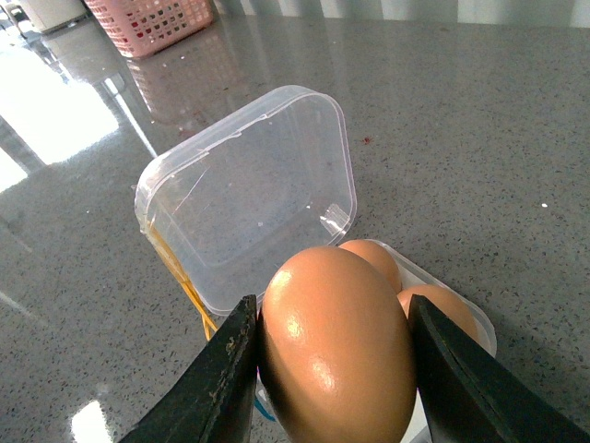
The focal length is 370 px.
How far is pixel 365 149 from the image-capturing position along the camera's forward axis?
368 mm

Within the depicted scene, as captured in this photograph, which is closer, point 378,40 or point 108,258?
point 108,258

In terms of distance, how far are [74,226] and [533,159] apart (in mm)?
458

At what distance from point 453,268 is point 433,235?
32mm

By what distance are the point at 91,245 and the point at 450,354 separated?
38.4 centimetres

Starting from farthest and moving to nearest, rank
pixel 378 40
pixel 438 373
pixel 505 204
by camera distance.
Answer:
1. pixel 378 40
2. pixel 505 204
3. pixel 438 373

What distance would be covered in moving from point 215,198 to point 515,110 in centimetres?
31.3

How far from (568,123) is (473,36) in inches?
10.02

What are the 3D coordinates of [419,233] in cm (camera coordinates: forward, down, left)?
(26.7, 0.5, -9.0)

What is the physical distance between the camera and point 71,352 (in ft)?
0.91

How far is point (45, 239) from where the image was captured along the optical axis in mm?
407

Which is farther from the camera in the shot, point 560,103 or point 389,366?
point 560,103

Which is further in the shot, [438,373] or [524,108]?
[524,108]

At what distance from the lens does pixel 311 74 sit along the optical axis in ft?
1.82

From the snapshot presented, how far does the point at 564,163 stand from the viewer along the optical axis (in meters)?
0.28

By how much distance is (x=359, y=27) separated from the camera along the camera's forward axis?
0.65m

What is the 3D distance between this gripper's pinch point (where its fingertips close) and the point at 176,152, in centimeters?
8.8

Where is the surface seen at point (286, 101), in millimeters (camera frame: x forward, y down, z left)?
(156, -53, 4)

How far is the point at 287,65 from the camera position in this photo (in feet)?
2.00

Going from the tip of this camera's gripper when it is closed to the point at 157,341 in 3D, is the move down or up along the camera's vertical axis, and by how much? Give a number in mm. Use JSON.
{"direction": "down", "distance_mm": 59}

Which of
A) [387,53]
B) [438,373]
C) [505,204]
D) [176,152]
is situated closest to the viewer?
[438,373]

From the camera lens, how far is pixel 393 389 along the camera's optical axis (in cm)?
7.8

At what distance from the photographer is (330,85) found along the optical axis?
0.51 meters

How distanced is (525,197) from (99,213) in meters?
0.42

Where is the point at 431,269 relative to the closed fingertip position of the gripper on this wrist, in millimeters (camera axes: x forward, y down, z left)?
(140, 6, -81)

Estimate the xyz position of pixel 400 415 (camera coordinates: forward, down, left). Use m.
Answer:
(0.078, 0.041, -0.022)

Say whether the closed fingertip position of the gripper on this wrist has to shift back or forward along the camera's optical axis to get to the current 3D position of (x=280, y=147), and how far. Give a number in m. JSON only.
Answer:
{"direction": "forward", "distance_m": 0.074}
